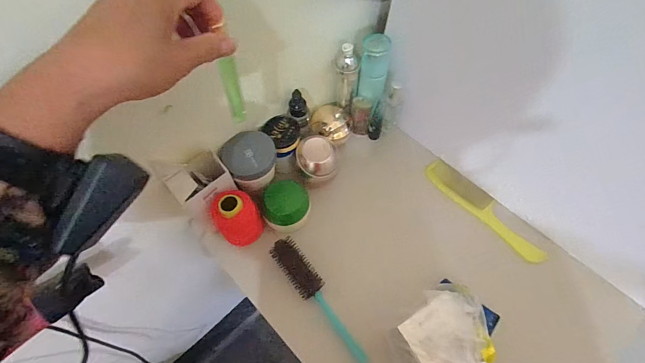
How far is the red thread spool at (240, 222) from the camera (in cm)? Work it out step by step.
Edge pixels: (237, 189), (238, 247)
True span ~ 8.1 cm
Span in the image = sqrt((238 - 237)**2 + (247 - 189)**2) = 58 px
Focal length ~ 320 px
Distance from the camera = focal length * true span / span in the image = 320 * 8.1 / 58 = 44.7 cm
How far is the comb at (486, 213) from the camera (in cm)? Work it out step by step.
Edge pixels: (429, 164), (546, 259)
True span ~ 24.6 cm
Span in the image = sqrt((546 - 429)**2 + (259 - 164)**2) = 151 px
Distance from the camera = focal length * true span / span in the image = 320 * 24.6 / 151 = 52.1 cm
